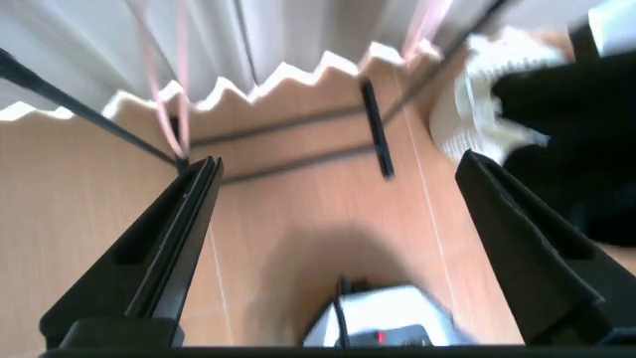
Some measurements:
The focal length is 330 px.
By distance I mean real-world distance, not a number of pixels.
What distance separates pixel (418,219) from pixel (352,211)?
26 cm

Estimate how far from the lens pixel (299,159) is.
124 cm

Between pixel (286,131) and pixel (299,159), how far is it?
12 cm

